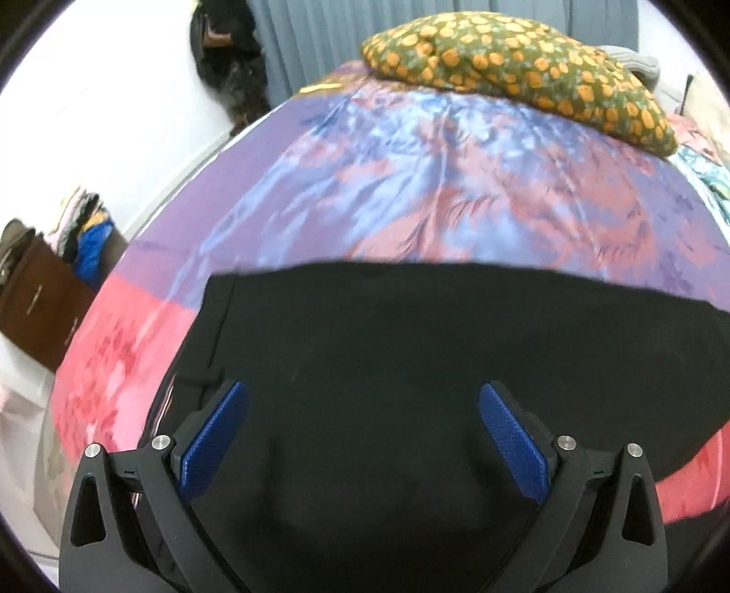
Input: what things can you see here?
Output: a black piece of clothing or cloth, a patterned pillow, a colorful bedspread, a grey curtain, some clothes on the left and two gripper fingers.
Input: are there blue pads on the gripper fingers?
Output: yes, one on each finger
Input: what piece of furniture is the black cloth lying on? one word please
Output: bed
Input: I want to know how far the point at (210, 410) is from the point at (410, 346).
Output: About 5 in.
